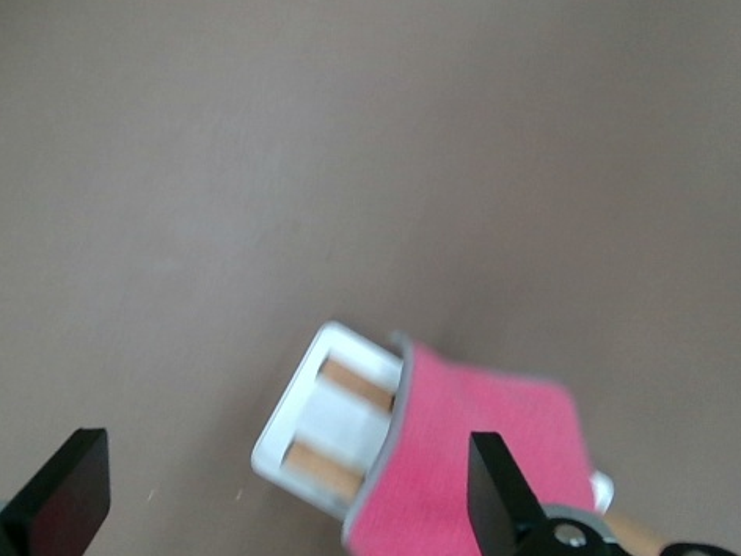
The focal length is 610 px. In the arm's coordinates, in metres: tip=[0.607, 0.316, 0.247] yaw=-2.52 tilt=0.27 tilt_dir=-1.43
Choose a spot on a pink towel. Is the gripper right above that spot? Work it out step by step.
Pink towel: pixel (407, 530)
Spot straight below the gripper: (270, 359)
Offset right in the picture ≈ 0.058 m
Offset up in the picture ≈ -0.068 m
Picture right, in the arm's axes = (cos(yaw), sin(yaw)) = (cos(-2.52), sin(-2.52)) = (-0.813, -0.582)
Picture up, in the arm's axes = (-sin(yaw), cos(yaw)) = (0.582, -0.813)
Move = offset right × picture right + offset up × picture up = 0.058 × (-0.813, -0.582) + (-0.068) × (0.582, -0.813) = (-0.087, 0.022) m
Goal = tip + move = (0.607, 0.316) + (-0.087, 0.022) = (0.520, 0.338) m
Distance to move = √((-0.087)² + 0.022²) = 0.090 m
Lined up (within 0.02 m)? 0.090 ≥ 0.02, so no
